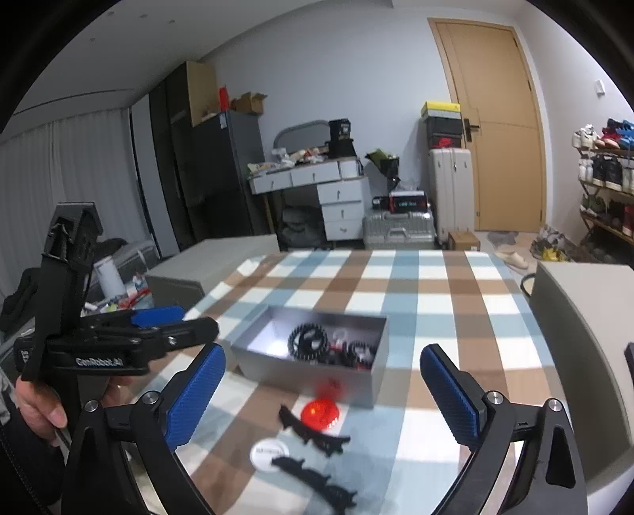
**Question:** Calculate the distance from the point at (172, 119) to the point at (338, 243). Use meters. Just the number.
**Answer:** 2.3

**Question:** Give me the range from the camera to the point at (229, 473). Use meters. Just the number.
**Answer:** 0.2

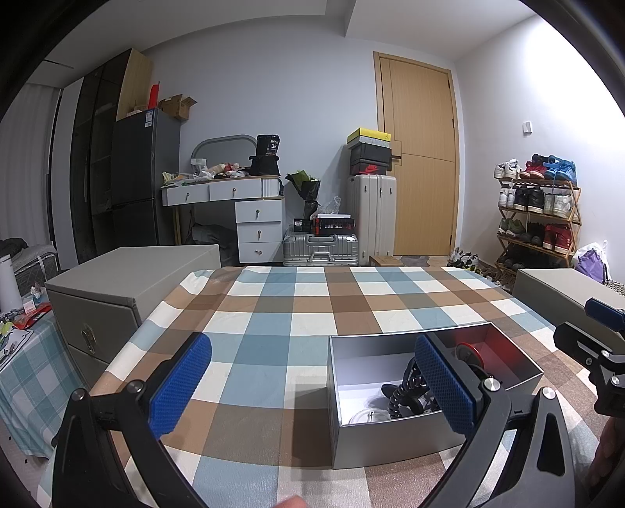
**Question:** Calculate the distance from the point at (357, 169) to the point at (383, 159). Use meters. Just the number.
**Answer:** 0.2

**Question:** Give me the range from the camera to the point at (482, 134). Use meters. Just the number.
**Answer:** 1.6

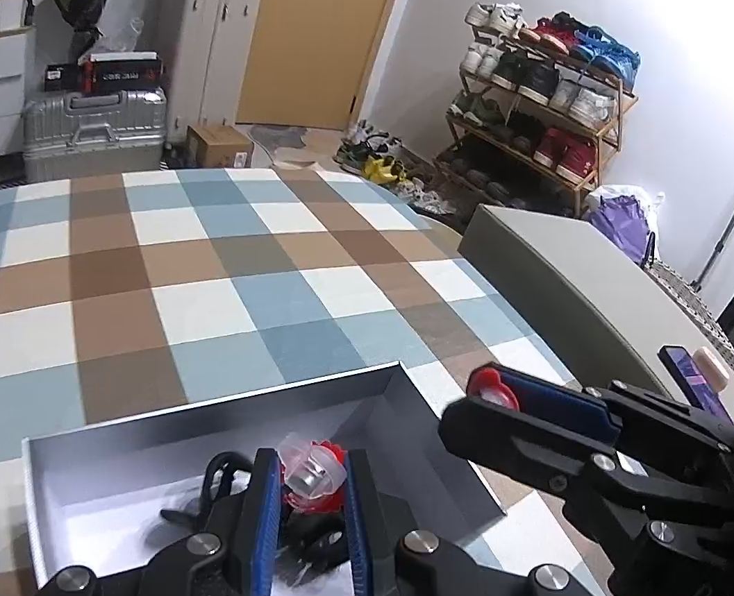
**Question:** Calculate the distance from the point at (82, 563) to the point at (664, 392). Use meters. Just the number.
**Answer:** 0.5

**Question:** Give me the range from the camera to the point at (127, 54). Use meters. Just the number.
**Answer:** 1.0

